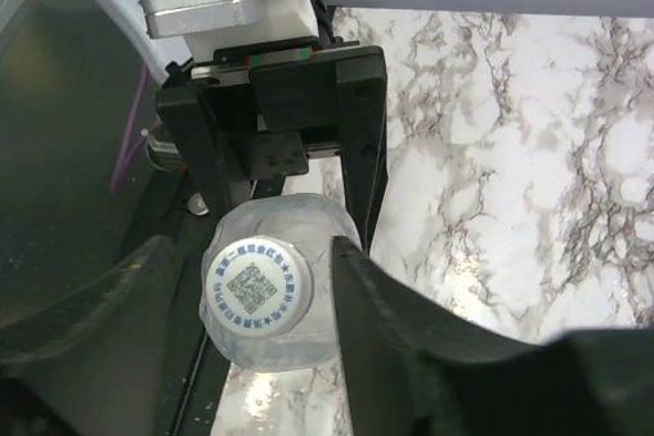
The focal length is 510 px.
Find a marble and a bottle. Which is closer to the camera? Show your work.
Marble: at (529, 218), depth ≈ 50.2 cm
Bottle: at (265, 308), depth ≈ 16.2 cm
Depths: 16.2 < 50.2
Closer: bottle
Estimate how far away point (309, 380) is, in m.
0.461
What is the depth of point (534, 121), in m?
0.559
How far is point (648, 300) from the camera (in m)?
0.442
